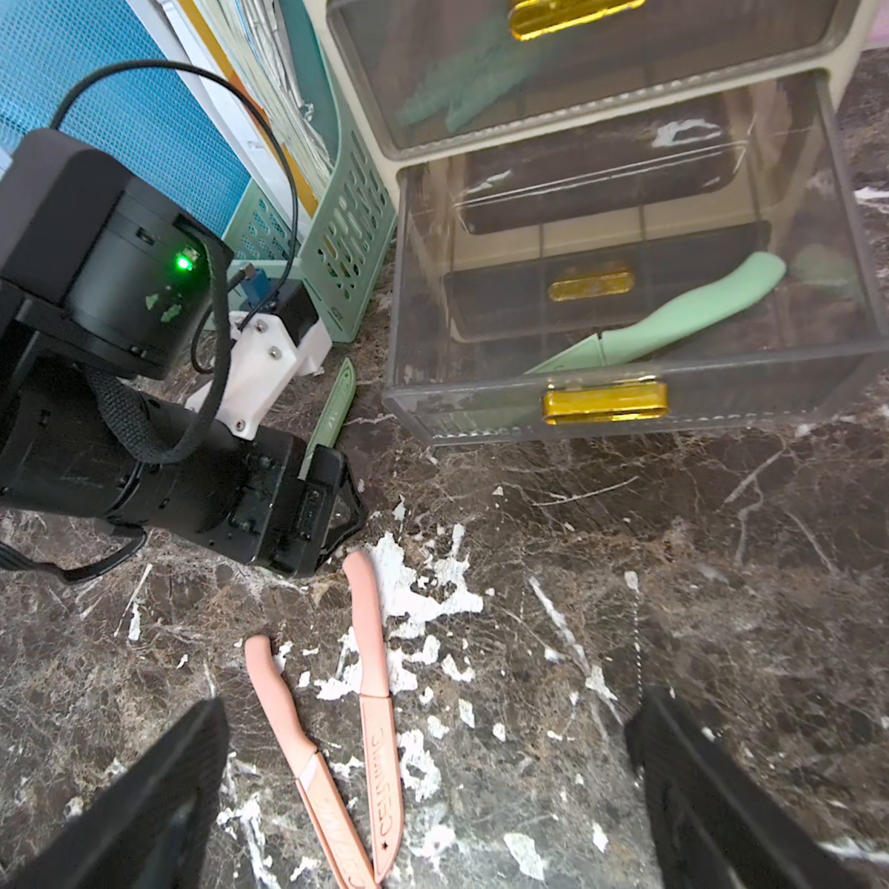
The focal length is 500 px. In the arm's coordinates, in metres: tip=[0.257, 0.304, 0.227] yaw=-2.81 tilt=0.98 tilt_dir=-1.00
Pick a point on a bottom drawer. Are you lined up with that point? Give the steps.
Bottom drawer: pixel (783, 393)
Going straight down, the gripper lands at: (556, 728)
Offset right in the picture ≈ 0.114 m
Offset up in the picture ≈ 0.112 m
Picture right, in the arm's axes = (cos(yaw), sin(yaw)) = (cos(-2.81), sin(-2.81)) = (-0.946, -0.326)
Picture up, in the arm's axes = (-sin(yaw), cos(yaw)) = (0.326, -0.946)
Move = offset right * picture right + offset up * picture up = 0.114 * (-0.946, -0.326) + 0.112 * (0.326, -0.946) = (-0.071, -0.143) m
New position = tip + move = (0.257, 0.304) + (-0.071, -0.143) = (0.186, 0.161) m
Length of the move = sqrt((-0.071)^2 + (-0.143)^2) = 0.160 m
Lined up (within 0.02 m)? 0.160 >= 0.02, so no
